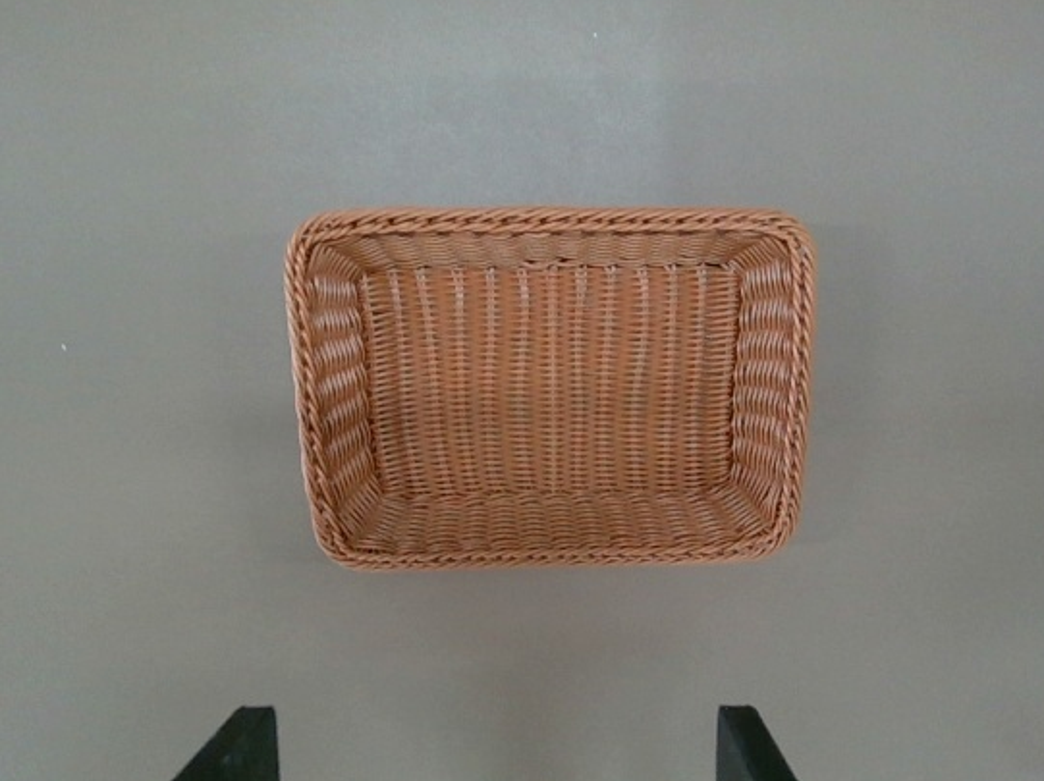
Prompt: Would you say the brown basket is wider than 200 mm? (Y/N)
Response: Y.

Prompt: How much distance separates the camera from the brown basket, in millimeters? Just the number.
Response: 553

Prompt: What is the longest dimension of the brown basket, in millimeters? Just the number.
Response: 340

